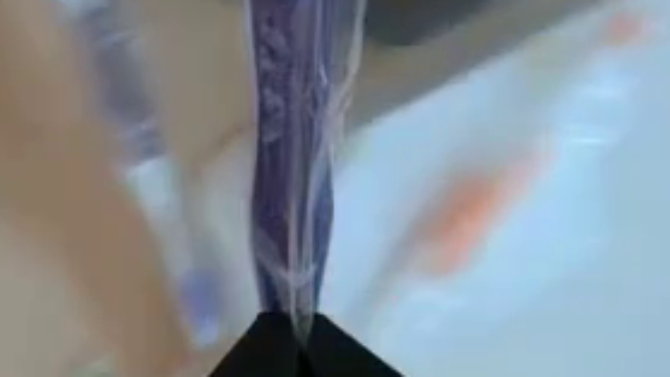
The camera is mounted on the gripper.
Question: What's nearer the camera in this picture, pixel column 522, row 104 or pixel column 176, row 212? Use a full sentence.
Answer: Of pixel column 522, row 104 and pixel column 176, row 212, the one in front from the camera's view is pixel column 176, row 212.

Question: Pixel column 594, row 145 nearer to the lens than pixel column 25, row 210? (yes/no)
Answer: No

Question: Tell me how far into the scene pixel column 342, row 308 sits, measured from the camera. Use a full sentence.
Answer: Pixel column 342, row 308 appears at a camera distance of 0.289 m.

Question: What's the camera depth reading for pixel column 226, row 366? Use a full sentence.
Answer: The photo places pixel column 226, row 366 at a depth of 0.085 m.

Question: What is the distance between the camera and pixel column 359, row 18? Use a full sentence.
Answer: The estimated depth of pixel column 359, row 18 from the camera is 0.277 m.

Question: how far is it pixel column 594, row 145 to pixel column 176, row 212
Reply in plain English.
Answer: Straight-line distance, pixel column 594, row 145 to pixel column 176, row 212: 0.157 m.

